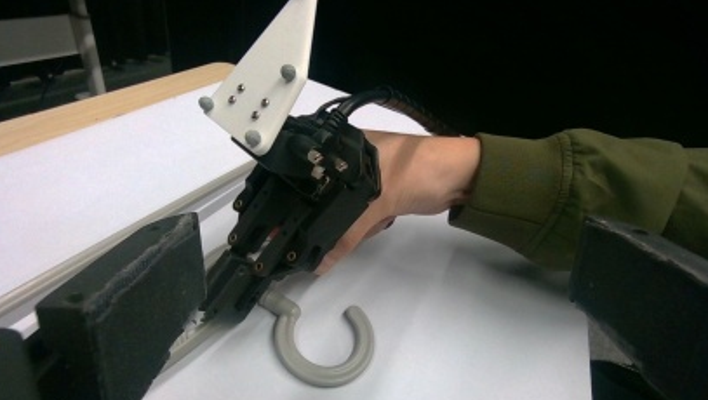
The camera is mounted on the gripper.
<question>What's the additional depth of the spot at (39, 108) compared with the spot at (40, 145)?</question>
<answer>Approximately 51.1 inches</answer>
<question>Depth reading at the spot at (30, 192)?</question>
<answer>Approximately 12.1 inches</answer>
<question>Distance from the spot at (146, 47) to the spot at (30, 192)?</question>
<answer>Approximately 91.1 inches</answer>
